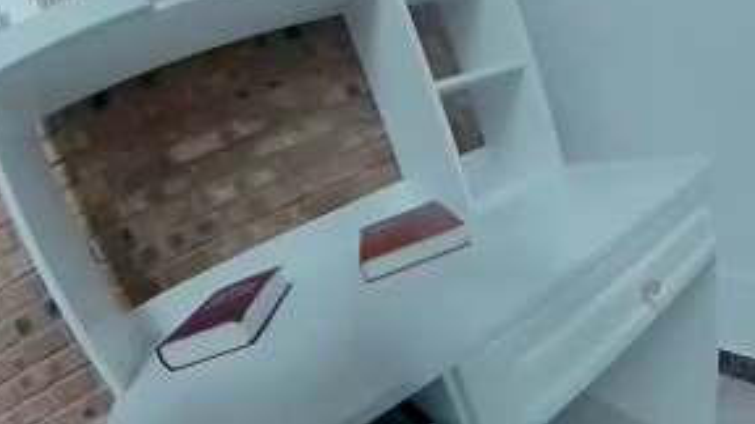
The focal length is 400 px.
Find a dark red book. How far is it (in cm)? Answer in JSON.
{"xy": [428, 234], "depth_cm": 60.0}
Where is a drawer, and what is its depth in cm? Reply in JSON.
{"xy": [515, 386], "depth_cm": 39.3}
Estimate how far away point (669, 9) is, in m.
0.713
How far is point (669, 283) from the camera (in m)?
0.528
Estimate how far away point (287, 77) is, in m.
0.851
